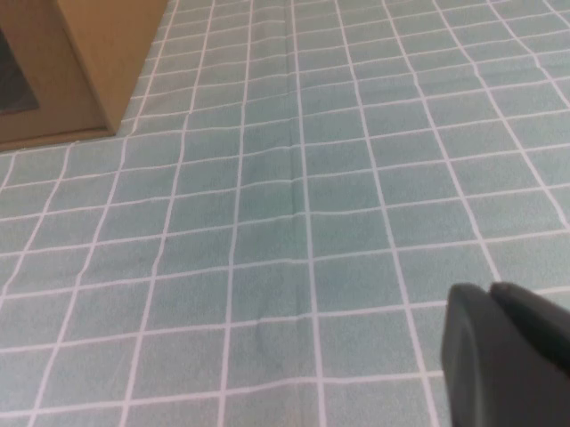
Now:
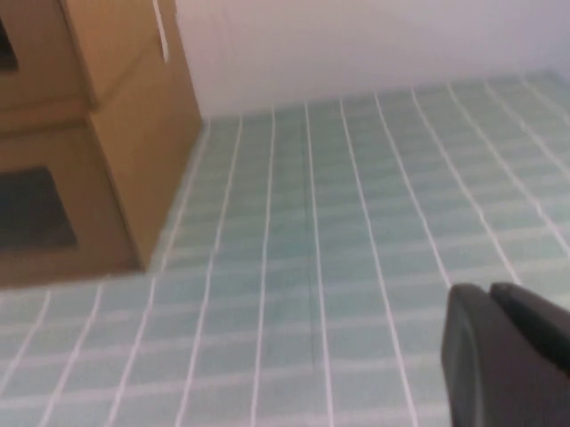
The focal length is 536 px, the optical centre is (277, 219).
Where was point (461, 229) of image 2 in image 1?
[453, 87]
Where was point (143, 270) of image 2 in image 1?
[113, 134]
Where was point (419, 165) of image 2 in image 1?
[412, 21]
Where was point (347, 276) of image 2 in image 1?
[330, 138]
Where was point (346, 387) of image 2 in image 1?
[324, 245]
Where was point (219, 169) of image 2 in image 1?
[193, 28]
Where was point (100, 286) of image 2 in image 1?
[69, 148]
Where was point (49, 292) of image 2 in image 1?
[14, 157]
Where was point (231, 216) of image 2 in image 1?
[206, 78]
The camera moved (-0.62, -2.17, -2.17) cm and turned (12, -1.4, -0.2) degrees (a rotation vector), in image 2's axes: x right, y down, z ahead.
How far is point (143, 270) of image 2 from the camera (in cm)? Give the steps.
Match in image 1: (113, 134)
Lens distortion: small
With the camera's turn undone = (113, 134) rotated by (-12, 1.4, 0.2) degrees = (129, 247)
Disparity in y = 247 − 270 = -23 px
Pixels from centre = 247 − 219 = 28 px
Depth = (focal length × move down − pixels from centre × move ahead) ÷ disparity = (536 × (-2.17) − 28 × (-2.17)) ÷ (-23) = (-1163.12 − (-60.76)) ÷ (-23) = -1102.36 ÷ (-23) = 47.9 cm
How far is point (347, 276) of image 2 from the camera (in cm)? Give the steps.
Match in image 1: (330, 138)
Lens distortion: small
With the camera's turn undone = (330, 138) rotated by (-12, 1.4, 0.2) degrees = (343, 251)
Disparity in y = 251 − 276 = -25 px
Pixels from centre = 251 − 219 = 32 px
Depth = (focal length × move down − pixels from centre × move ahead) ÷ disparity = (536 × (-2.17) − 32 × (-2.17)) ÷ (-25) = (-1163.12 − (-69.44)) ÷ (-25) = -1093.68 ÷ (-25) = 43.7 cm
